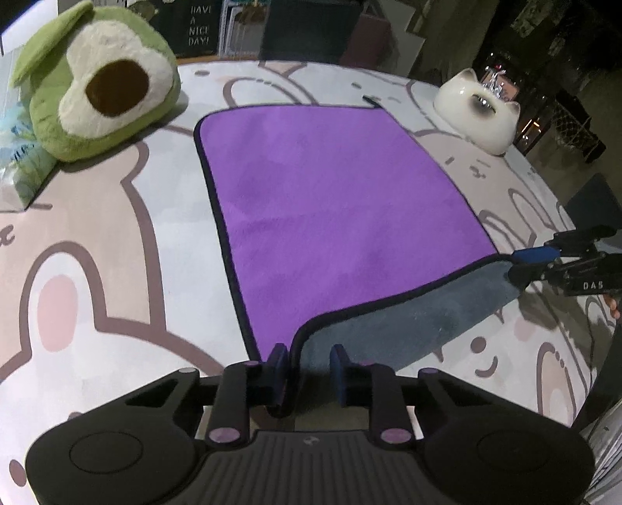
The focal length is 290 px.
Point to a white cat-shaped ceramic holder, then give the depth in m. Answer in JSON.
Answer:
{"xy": [478, 113], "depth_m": 0.388}

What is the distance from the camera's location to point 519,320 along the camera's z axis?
0.847 ft

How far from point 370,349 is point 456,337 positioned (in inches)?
3.80

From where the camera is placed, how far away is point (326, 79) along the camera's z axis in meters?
0.41

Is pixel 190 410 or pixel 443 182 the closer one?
pixel 190 410

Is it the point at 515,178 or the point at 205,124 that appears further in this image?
the point at 515,178

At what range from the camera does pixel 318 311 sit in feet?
0.66

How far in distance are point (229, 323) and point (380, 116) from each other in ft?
1.20

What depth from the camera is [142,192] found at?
0.22 m

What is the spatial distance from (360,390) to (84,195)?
0.28 m

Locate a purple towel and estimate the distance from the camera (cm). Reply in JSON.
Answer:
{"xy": [331, 194], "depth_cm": 25.9}

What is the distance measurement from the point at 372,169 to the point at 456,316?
0.18m

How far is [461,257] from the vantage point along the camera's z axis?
10.57 inches

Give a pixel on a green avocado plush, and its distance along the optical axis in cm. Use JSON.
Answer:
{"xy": [97, 85], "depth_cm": 16.7}

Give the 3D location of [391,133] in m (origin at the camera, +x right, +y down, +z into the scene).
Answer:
(0.113, -0.208, 0.351)

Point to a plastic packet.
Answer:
[16,155]

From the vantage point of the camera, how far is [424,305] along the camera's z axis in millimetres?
215

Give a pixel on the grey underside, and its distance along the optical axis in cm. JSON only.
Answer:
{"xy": [408, 322], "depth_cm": 20.2}

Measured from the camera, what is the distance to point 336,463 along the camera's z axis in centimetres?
5.2

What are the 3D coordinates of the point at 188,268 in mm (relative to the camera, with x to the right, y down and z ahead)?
(-88, -11, 199)

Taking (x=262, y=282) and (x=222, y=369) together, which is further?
(x=262, y=282)

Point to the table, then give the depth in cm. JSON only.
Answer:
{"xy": [97, 253], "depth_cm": 18.4}

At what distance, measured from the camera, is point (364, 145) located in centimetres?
31.6
